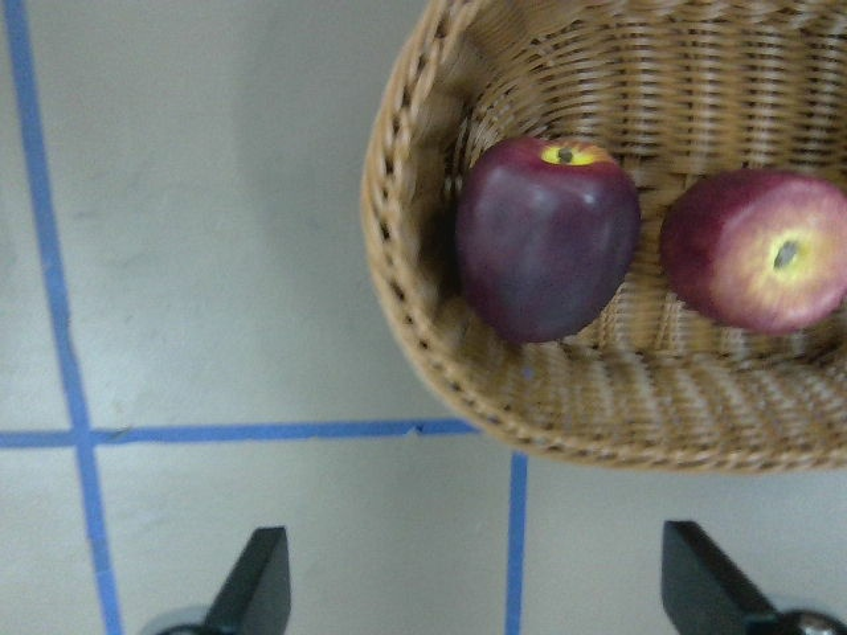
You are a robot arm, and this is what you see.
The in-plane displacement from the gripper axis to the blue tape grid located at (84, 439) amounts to 194 mm left and 25 mm down.
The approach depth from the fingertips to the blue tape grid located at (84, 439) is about 163 mm.
